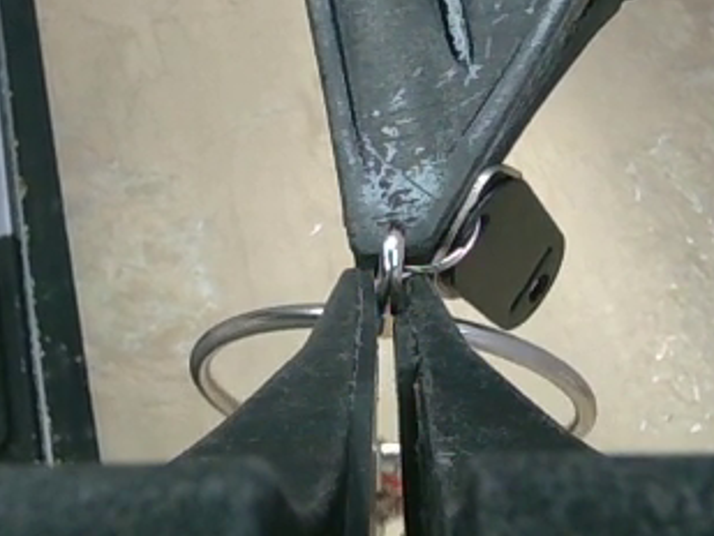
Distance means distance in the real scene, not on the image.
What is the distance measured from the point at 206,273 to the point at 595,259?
0.219 m

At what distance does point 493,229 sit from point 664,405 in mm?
344

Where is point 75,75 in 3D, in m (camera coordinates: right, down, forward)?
(-0.188, -0.129, 0.604)

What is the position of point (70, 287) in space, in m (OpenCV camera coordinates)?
(-0.166, 0.011, 0.535)

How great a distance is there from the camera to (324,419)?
0.086 m

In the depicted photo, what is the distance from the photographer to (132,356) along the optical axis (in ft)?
1.673

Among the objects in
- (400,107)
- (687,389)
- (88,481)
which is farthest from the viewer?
(687,389)

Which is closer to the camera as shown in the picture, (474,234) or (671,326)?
(474,234)

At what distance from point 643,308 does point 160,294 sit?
268 millimetres

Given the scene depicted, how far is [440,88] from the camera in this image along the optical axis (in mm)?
146

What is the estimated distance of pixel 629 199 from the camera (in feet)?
1.677

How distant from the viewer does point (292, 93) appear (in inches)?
22.55

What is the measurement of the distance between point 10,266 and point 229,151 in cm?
14.5

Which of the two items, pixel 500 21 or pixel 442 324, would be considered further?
pixel 500 21

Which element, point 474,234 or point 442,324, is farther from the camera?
point 474,234

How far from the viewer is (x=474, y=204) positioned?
0.472ft

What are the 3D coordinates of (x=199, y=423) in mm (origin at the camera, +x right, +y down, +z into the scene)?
(-82, 81, 489)

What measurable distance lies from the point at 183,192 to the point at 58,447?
160 mm

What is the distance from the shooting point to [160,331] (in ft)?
1.688

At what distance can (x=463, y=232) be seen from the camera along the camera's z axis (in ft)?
0.473

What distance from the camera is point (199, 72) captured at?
0.590 metres

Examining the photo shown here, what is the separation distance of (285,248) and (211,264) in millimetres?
44

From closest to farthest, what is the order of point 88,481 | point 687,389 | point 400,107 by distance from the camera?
point 88,481 < point 400,107 < point 687,389
